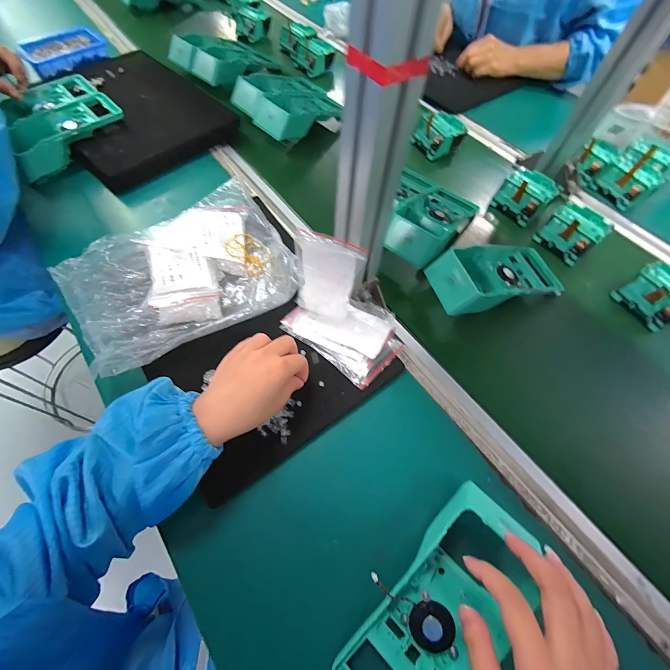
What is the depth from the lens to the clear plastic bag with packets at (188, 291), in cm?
40.0
